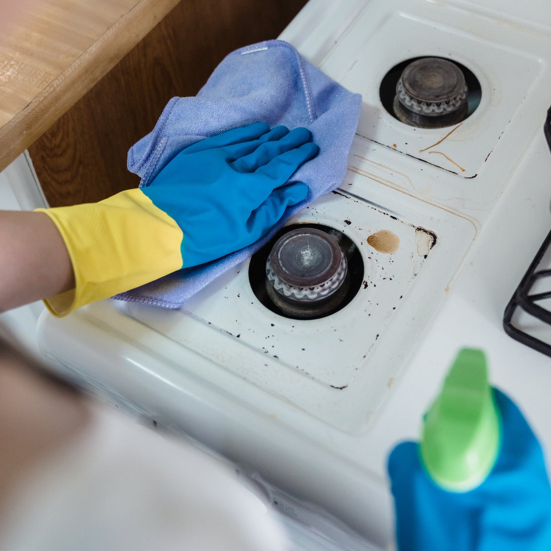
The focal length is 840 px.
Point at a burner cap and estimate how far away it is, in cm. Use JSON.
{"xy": [306, 265], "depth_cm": 69.3}
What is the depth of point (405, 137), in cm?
78.2
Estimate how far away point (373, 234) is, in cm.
73.5
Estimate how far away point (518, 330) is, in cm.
65.1
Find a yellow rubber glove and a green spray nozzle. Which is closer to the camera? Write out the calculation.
Yellow rubber glove: pixel (183, 213), depth ≈ 70.5 cm
Green spray nozzle: pixel (462, 426), depth ≈ 49.8 cm
Depths: 49.8 < 70.5
Closer: green spray nozzle
